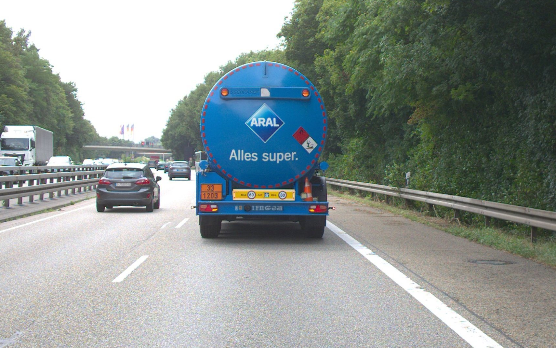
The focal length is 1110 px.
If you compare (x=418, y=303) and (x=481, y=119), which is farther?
(x=481, y=119)

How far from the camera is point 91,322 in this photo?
10.6 meters

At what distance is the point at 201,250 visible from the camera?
19288 mm

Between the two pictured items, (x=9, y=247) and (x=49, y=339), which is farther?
(x=9, y=247)

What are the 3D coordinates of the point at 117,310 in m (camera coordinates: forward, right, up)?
(11.46, -1.65, -1.39)

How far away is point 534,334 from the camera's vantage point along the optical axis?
10032 mm

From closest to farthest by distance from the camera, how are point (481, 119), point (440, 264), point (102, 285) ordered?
point (102, 285)
point (440, 264)
point (481, 119)

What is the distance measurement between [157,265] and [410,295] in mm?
4777

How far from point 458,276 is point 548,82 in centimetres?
1307

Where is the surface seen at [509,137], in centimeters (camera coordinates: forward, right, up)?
(3379, 703, 111)

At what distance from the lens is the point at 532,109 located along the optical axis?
28.1 metres

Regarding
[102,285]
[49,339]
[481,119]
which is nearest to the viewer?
[49,339]

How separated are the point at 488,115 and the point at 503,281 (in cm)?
2288

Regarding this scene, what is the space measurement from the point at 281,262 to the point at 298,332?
7.15 metres

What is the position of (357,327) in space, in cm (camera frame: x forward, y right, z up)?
(1031, 74, -141)

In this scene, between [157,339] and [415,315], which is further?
[415,315]

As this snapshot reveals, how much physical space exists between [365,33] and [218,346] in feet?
96.2

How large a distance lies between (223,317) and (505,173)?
75.9ft

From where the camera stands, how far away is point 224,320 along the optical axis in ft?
35.0

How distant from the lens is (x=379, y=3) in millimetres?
36258

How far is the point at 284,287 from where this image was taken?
13.6 meters

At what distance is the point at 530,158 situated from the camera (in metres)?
29.8

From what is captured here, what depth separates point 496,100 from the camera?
120 feet
